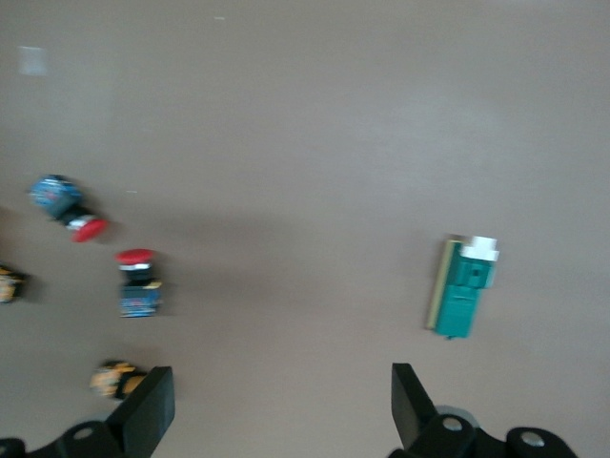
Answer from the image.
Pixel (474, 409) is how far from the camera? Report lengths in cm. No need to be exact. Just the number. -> 51
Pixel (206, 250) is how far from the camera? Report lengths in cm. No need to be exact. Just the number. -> 46
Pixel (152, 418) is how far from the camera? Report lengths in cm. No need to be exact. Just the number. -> 13
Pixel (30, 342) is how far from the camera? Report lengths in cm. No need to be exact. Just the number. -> 46
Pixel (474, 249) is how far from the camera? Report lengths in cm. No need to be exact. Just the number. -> 43
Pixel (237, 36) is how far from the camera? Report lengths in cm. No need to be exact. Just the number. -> 42
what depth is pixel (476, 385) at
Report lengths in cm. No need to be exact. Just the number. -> 50
